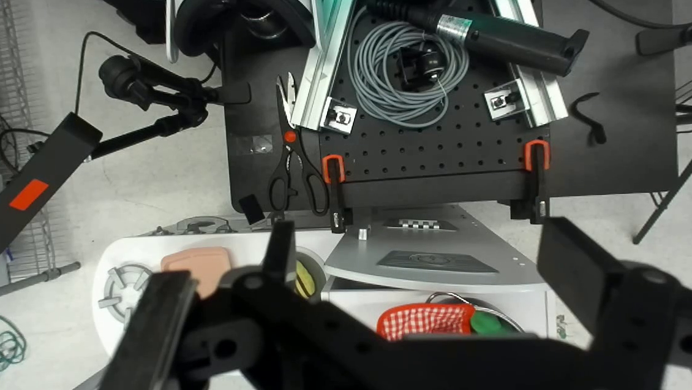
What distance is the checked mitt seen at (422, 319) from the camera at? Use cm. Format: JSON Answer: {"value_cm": 45.1}
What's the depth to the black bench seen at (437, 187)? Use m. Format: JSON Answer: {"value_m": 0.630}
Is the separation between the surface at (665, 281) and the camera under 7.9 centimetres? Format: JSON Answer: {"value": false}
